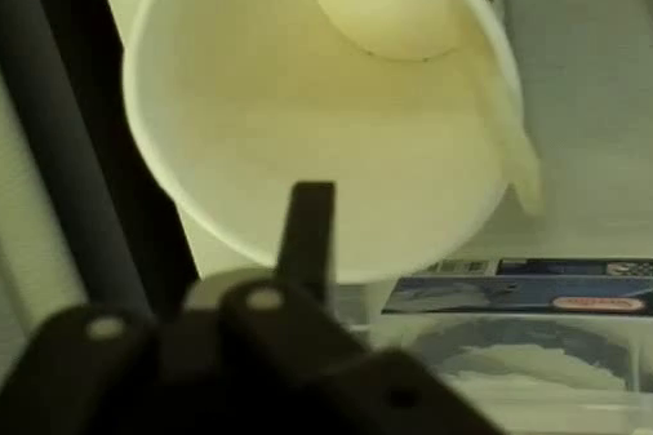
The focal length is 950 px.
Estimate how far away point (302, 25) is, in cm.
29.5
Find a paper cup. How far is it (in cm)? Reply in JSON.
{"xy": [293, 67], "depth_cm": 27.9}
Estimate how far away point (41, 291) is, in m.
0.41
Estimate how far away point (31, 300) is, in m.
0.41
